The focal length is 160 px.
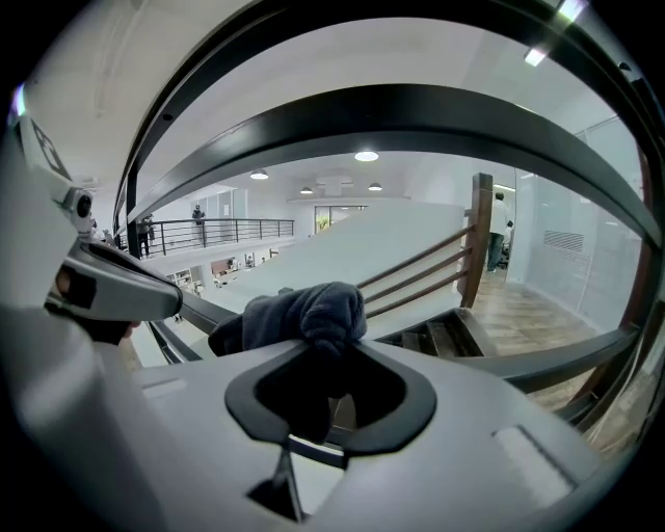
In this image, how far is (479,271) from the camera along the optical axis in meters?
1.13

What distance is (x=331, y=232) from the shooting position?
161.7 cm

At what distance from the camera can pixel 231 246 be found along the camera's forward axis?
472.0cm

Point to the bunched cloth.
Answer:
(302,316)

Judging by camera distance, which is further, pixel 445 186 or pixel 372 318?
pixel 445 186

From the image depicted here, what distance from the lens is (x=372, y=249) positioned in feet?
4.96

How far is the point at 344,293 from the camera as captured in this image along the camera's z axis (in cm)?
10.3

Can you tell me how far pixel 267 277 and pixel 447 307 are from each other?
2148 millimetres

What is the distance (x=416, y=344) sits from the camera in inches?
49.04

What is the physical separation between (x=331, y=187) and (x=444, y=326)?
6.09 metres

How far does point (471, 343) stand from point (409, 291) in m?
0.72

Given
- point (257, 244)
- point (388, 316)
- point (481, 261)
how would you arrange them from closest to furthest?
point (481, 261) < point (388, 316) < point (257, 244)

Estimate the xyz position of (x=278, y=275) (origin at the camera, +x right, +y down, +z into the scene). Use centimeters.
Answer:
(-72.1, 17.6, 195.8)

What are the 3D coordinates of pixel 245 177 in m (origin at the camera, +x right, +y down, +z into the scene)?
(-3.256, -3.106, 4.896)

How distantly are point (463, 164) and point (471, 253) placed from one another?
5.511 ft

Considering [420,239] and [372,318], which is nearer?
[420,239]

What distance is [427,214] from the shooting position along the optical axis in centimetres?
128.6

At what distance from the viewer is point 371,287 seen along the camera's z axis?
5.150 feet
